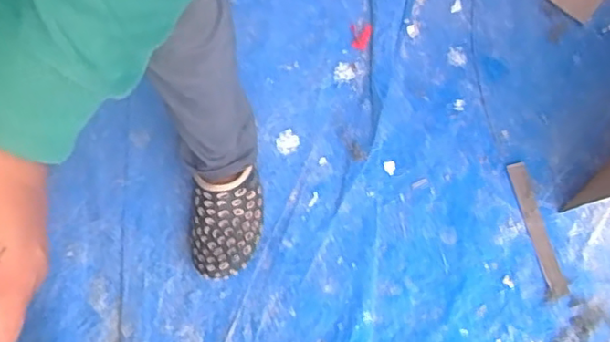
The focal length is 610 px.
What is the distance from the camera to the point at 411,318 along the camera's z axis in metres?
0.933

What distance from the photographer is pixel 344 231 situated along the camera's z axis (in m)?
0.997

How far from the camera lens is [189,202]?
1.037 meters

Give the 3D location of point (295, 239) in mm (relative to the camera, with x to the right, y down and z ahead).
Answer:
(-14, 112, 997)

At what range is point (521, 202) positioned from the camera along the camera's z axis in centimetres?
98.3

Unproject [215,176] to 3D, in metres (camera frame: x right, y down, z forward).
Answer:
(-0.136, 0.009, 0.969)

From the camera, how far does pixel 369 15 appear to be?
1141 millimetres

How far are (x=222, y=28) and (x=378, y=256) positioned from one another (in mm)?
443

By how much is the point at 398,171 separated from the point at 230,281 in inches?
13.06

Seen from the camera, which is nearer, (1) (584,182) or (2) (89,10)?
(2) (89,10)

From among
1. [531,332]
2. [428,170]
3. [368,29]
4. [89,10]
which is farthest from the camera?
[368,29]

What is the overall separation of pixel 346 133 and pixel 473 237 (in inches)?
11.12

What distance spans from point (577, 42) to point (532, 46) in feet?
0.274

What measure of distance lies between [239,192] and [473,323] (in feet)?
1.386

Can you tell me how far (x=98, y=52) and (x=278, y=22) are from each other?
866 millimetres

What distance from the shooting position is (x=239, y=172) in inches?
38.72

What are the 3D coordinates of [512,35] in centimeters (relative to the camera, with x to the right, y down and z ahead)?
(38.6, -25.3, 110.4)

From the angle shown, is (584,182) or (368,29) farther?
(368,29)

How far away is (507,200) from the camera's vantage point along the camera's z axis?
3.232 feet

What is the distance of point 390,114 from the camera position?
3.473 ft

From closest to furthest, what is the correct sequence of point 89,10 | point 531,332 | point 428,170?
point 89,10
point 531,332
point 428,170

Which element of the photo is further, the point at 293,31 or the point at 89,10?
the point at 293,31

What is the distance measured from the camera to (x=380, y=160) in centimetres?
103.0
